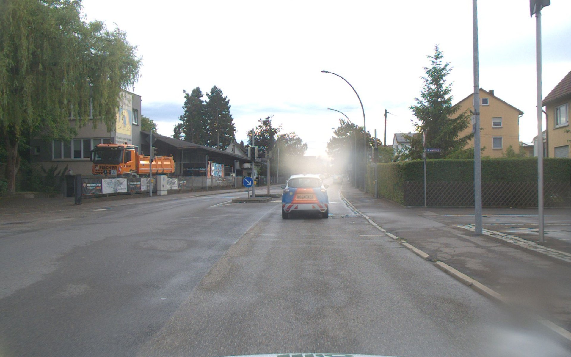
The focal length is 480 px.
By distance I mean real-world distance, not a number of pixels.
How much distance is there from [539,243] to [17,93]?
2330cm

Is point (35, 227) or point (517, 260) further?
point (35, 227)

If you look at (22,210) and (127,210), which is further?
(22,210)

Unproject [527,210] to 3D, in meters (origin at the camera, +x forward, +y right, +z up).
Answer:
(18.51, 9.13, -1.28)

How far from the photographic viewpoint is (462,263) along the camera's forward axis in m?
7.99

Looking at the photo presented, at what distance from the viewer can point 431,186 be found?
21.0 metres

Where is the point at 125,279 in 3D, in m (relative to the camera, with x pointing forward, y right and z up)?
(7.00, -2.40, -1.44)

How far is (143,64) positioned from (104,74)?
363 centimetres

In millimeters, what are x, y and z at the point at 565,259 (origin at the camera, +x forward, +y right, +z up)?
(8178, 4690, -1360)

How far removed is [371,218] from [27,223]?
11034mm

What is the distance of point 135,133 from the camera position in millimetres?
42690

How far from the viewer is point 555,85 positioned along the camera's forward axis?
3576 centimetres

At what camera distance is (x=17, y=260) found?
339 inches

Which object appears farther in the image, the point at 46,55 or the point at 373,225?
the point at 46,55

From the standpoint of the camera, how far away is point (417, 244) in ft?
34.1

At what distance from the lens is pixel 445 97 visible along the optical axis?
1244 inches

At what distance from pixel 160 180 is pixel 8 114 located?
12.9 metres

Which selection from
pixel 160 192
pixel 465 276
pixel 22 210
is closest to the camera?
pixel 465 276

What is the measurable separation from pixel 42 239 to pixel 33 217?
8131 millimetres

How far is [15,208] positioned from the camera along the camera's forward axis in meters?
22.9

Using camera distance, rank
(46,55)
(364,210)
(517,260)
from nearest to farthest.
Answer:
(517,260), (364,210), (46,55)

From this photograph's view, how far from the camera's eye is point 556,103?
3403cm

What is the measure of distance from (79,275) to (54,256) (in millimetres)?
1989
